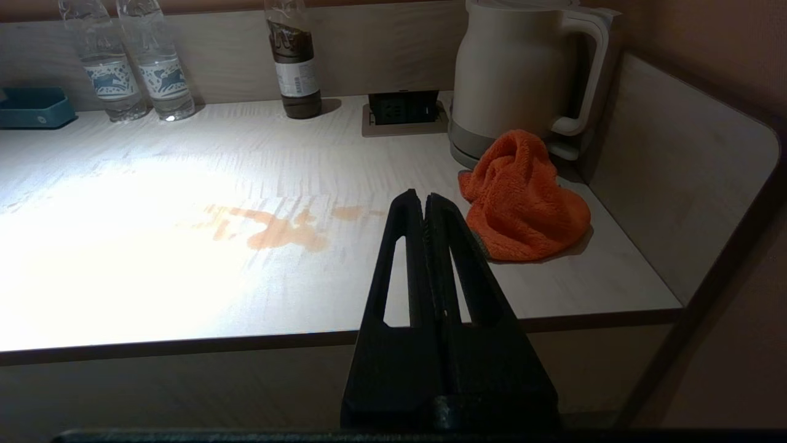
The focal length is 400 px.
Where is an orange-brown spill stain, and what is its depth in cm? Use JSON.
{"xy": [276, 228], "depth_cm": 41.4}
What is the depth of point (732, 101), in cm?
26.1
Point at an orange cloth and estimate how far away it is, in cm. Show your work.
Location: (522, 203)
Endpoints: (483, 154), (555, 254)
Size in the image = sqrt((555 - 483)^2 + (254 - 154)^2) = 123 px
Real size: about 11.4 cm
Distance from the camera = focal length * real size / size in the image = 400 * 11.4 / 123 = 37.1 cm
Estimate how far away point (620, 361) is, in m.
0.347
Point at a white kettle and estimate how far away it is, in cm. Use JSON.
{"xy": [516, 74], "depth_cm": 38.5}
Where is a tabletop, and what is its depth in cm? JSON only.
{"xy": [185, 289], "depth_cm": 35.1}
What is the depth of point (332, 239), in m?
0.396
